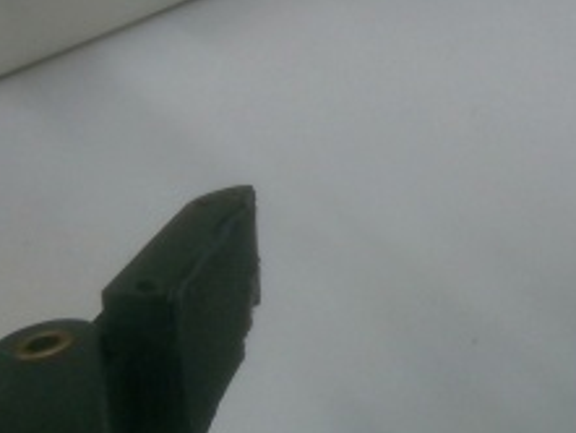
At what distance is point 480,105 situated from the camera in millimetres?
272

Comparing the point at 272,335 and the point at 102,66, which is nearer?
the point at 272,335

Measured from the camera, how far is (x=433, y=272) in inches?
8.38

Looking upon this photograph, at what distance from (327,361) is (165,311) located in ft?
0.445

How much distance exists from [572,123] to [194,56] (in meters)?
0.213

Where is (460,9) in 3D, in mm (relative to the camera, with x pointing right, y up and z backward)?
(107, 130, -336)

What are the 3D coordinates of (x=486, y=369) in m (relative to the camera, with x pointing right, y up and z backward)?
(0.066, -0.051, -0.184)

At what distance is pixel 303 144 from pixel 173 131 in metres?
0.067

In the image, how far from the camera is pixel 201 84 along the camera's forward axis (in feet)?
1.040

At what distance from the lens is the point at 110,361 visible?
73 millimetres

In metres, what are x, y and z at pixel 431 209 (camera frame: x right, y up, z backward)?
(0.061, 0.003, -0.233)

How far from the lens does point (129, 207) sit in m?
0.263

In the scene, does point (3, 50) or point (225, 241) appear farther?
point (3, 50)

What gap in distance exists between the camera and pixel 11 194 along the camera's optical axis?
11.04 inches

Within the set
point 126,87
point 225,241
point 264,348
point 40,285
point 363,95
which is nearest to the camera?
point 225,241

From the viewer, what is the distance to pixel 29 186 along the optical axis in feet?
0.926

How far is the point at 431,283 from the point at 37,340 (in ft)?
0.527

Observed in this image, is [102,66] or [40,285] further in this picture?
[102,66]

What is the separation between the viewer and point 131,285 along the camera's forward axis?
74 millimetres

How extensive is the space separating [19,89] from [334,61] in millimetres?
174

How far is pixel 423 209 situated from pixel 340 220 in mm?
35

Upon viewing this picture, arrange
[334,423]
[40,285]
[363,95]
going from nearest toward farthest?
[334,423] < [40,285] < [363,95]

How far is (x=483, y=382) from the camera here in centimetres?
18.2
